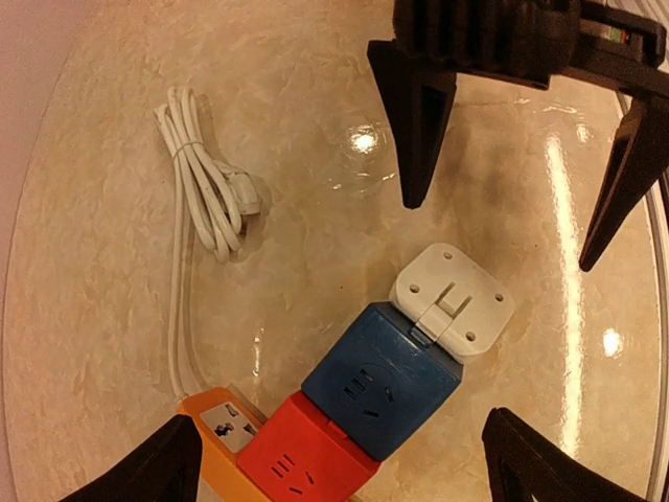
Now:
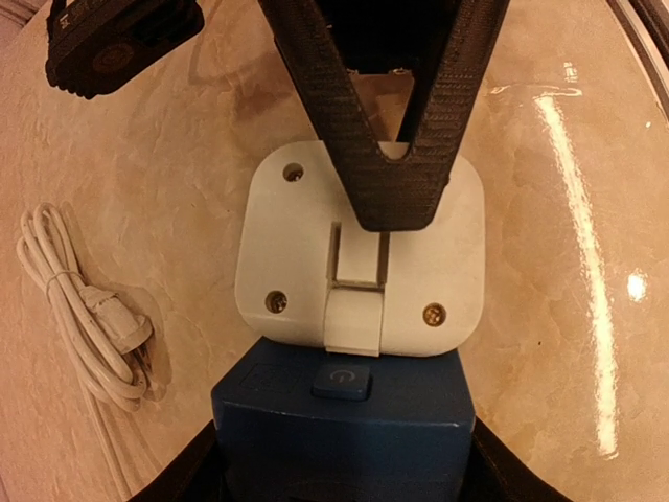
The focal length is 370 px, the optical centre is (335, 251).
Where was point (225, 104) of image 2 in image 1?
[344, 75]
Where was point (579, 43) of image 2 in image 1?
[576, 86]
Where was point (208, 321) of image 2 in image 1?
[310, 209]
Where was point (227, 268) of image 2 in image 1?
[333, 175]
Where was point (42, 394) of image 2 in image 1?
[100, 276]
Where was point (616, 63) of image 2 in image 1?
[597, 101]
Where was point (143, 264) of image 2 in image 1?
[258, 167]
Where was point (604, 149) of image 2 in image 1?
[581, 146]
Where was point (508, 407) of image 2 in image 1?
[512, 285]
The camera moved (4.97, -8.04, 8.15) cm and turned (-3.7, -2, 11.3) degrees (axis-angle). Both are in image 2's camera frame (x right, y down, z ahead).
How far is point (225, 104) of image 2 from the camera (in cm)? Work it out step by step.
Same point in image 1: (344, 75)
Lens distortion: too large to triangulate
Estimated depth: about 19.4 cm
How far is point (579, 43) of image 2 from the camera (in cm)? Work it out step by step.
Same point in image 1: (576, 86)
Lens distortion: too large to triangulate
Estimated depth: about 13.4 cm
